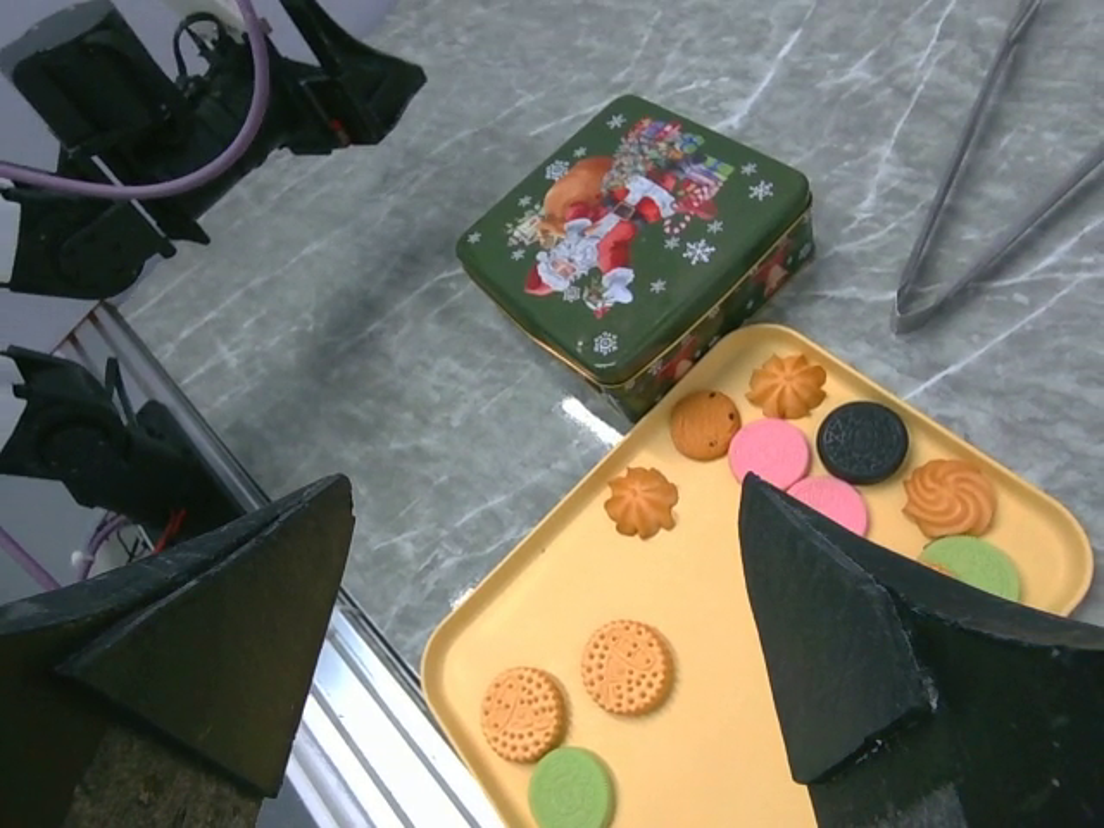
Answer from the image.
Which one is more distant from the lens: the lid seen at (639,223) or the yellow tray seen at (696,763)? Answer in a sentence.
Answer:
It would be the lid.
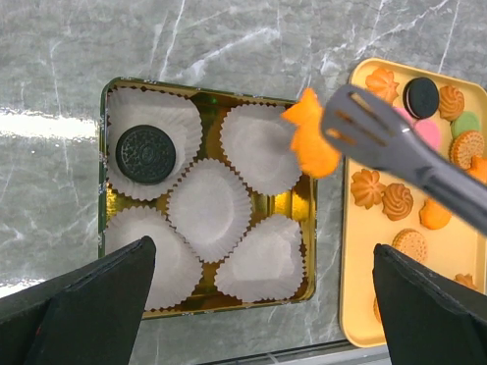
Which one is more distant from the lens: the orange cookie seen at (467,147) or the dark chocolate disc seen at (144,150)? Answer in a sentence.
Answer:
It would be the orange cookie.
